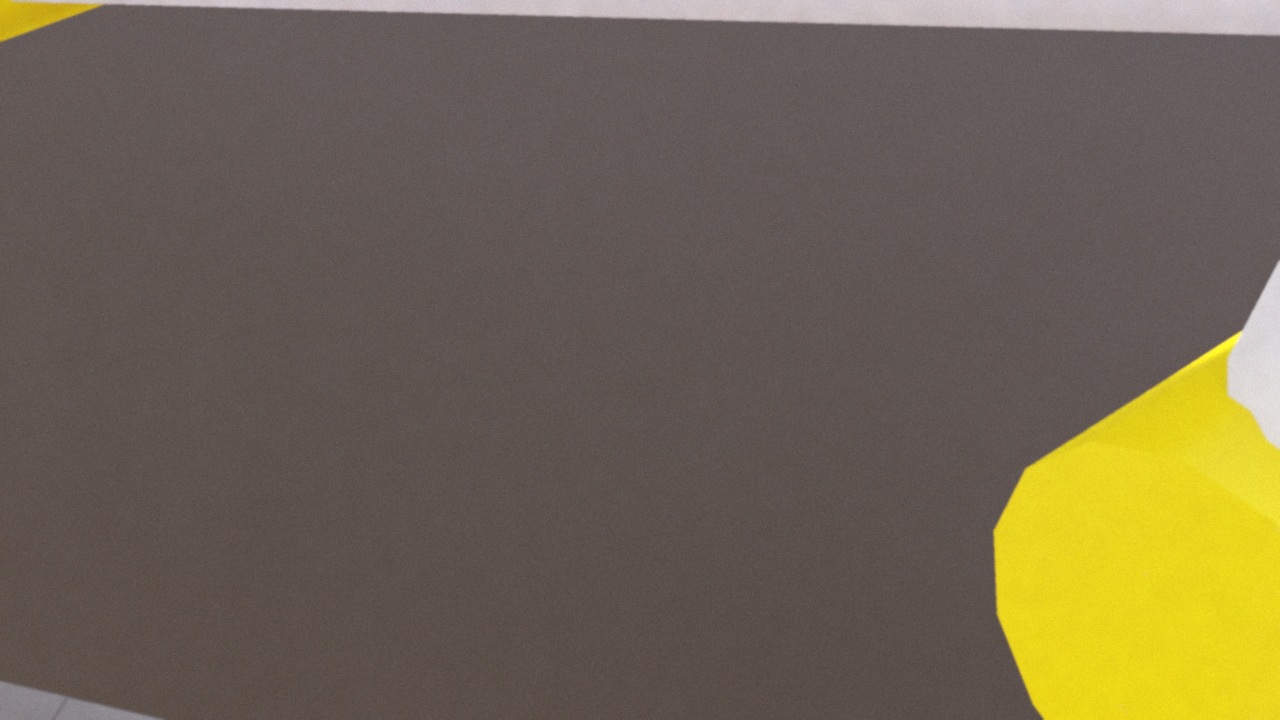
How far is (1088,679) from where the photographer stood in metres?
0.303

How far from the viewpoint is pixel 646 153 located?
67.6cm

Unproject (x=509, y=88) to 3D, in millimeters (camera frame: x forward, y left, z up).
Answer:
(675, 40, 82)

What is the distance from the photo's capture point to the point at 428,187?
707mm

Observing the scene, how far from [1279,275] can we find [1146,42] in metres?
0.345

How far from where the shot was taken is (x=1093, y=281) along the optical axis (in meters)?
0.661

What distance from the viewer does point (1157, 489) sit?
27.7cm

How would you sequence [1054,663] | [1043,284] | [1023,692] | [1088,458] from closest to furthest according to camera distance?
[1088,458] < [1054,663] < [1043,284] < [1023,692]

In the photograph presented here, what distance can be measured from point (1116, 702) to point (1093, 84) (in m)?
0.349

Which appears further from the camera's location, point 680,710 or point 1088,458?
point 680,710

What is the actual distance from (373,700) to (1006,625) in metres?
0.589

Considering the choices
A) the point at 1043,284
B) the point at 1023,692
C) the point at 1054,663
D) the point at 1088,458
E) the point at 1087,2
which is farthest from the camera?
the point at 1023,692

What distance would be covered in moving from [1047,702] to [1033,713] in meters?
0.480

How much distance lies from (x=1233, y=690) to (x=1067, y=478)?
0.034m

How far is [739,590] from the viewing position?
0.780 m

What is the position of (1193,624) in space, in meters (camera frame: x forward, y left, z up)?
(0.282, -0.070, -0.033)

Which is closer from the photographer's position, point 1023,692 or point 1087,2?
point 1087,2

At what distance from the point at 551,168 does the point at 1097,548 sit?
0.417 meters

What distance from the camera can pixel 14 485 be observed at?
0.850 m

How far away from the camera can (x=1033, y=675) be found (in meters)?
0.312

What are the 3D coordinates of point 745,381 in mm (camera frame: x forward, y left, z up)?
(721, -34, -7)

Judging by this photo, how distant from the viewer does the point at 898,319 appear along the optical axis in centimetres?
68.9
